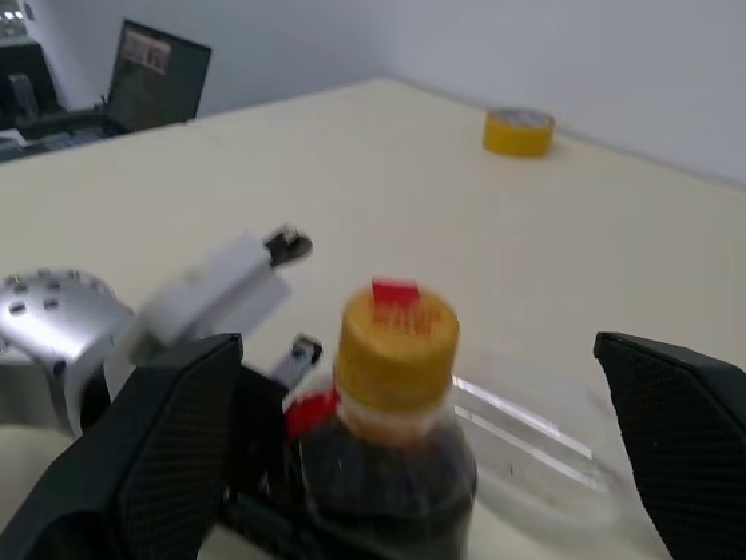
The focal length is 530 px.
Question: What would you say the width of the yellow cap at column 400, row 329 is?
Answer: roughly 2.8 centimetres

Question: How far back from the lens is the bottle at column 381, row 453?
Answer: roughly 14.4 centimetres

